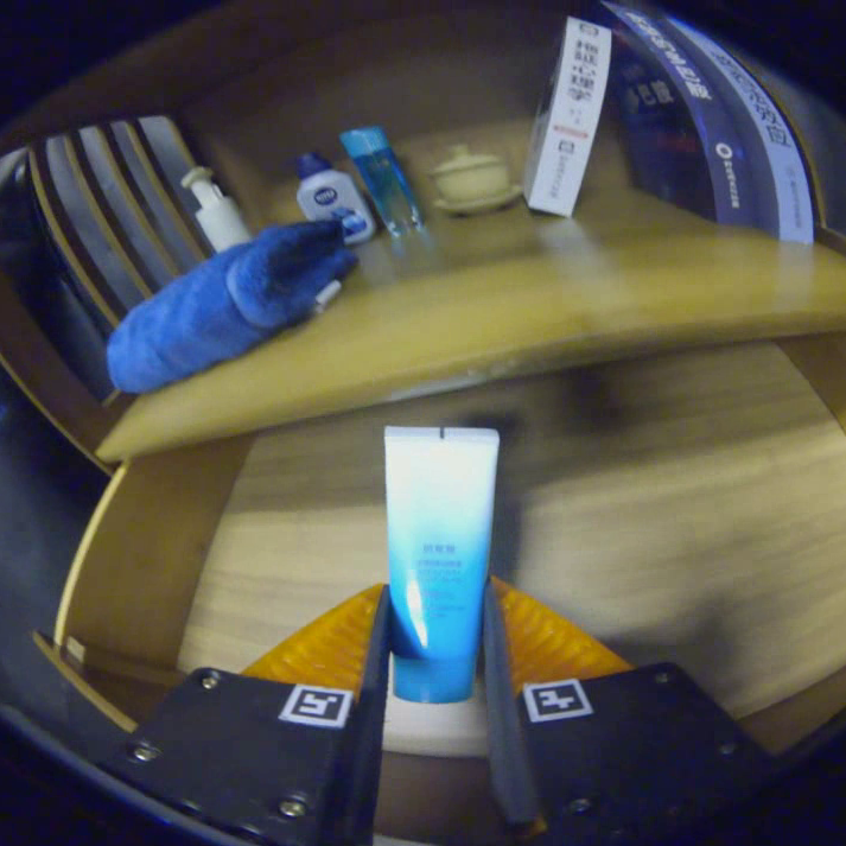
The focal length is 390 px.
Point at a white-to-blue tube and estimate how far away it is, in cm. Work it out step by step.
Location: (443, 458)
Edge pixels: (388, 563), (486, 565)
Apparent span = sqrt((486 - 388)^2 + (565 - 563)^2) = 98 px
True span ≈ 3.3 cm
Distance from the camera = focal length * true span / apparent span = 390 * 3.3 / 98 = 13.1 cm
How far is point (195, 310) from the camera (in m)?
0.174
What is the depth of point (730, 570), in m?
0.140
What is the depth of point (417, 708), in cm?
14.7
